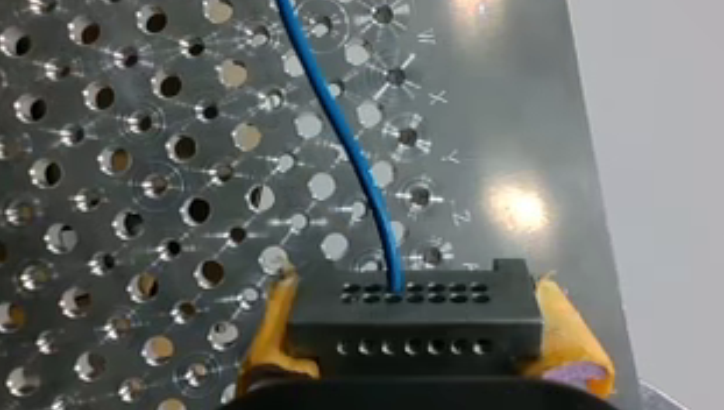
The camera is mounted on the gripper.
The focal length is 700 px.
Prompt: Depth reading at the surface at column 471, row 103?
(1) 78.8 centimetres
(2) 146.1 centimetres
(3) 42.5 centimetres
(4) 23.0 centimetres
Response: 4

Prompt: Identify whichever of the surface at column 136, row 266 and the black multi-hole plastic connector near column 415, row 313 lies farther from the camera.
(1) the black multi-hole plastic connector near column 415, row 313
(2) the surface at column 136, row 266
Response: 2

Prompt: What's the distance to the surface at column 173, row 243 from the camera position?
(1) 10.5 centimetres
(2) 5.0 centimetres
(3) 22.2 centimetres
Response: 3

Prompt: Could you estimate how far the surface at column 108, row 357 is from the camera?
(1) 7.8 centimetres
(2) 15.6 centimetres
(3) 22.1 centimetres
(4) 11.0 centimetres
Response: 3

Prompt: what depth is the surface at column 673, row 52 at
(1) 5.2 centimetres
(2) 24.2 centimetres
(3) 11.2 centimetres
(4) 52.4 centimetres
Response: 2

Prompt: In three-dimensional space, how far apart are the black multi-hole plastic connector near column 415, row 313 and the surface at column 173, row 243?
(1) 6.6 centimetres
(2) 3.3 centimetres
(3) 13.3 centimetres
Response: 3

